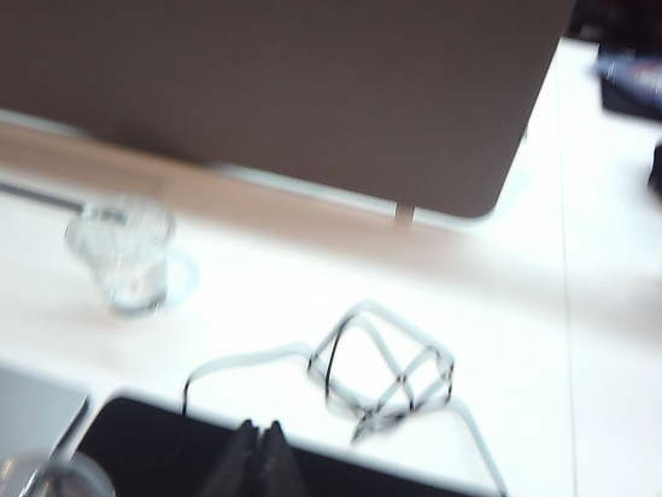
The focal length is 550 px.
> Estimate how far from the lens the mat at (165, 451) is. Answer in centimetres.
It's 46.2 centimetres away.
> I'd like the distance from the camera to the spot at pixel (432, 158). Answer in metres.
Looks like 0.628 metres.
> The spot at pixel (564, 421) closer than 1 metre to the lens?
yes
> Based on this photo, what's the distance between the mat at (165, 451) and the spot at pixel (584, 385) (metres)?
Somewhere around 0.398 metres.
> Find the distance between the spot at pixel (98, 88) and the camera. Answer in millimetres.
Somewhere near 696 millimetres.
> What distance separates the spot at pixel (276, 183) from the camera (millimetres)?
Approximately 745 millimetres.
